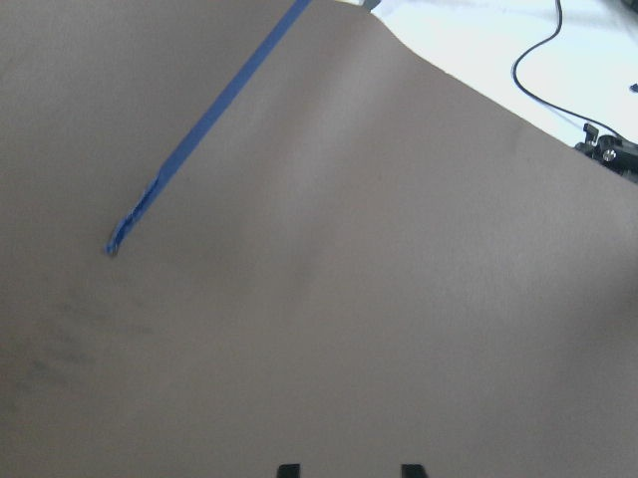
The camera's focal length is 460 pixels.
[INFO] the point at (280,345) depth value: 27.7 centimetres
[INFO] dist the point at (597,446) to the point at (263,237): 25.1 centimetres
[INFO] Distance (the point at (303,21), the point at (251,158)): 13.1 centimetres
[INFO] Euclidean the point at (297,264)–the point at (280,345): 5.2 centimetres
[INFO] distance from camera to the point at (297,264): 29.7 centimetres
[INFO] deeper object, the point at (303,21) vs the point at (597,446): the point at (303,21)
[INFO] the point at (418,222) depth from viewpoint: 32.4 centimetres
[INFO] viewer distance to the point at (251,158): 31.5 centimetres
